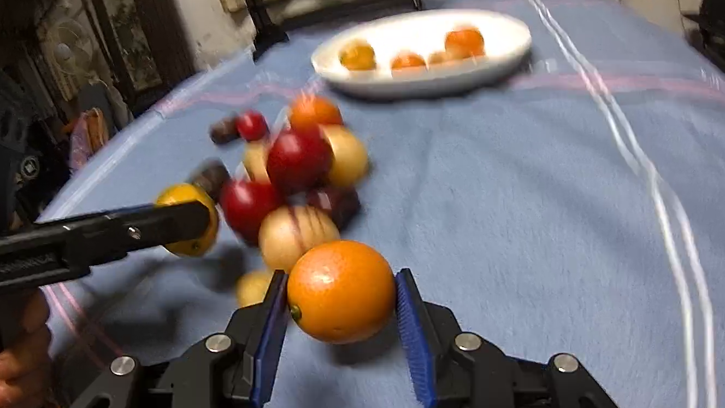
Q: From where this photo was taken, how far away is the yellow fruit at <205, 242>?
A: 16.1 centimeters
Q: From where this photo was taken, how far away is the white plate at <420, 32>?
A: 43.7 centimeters
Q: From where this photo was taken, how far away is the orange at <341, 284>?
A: 10.5 centimeters
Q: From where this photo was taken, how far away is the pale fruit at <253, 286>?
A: 15.5 centimeters
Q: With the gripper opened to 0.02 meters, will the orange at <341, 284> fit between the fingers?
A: no
